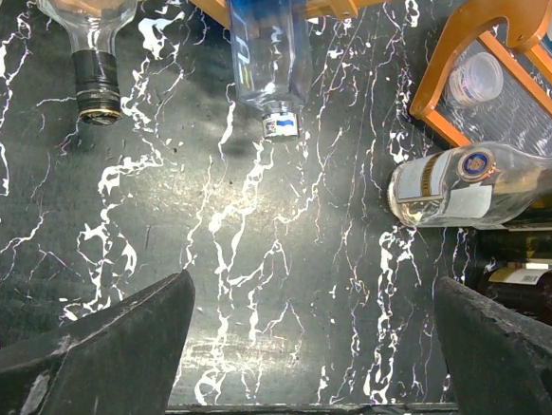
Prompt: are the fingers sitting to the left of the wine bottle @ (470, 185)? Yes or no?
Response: Yes

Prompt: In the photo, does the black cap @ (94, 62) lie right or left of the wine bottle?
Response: left

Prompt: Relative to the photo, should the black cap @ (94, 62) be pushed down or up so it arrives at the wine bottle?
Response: down

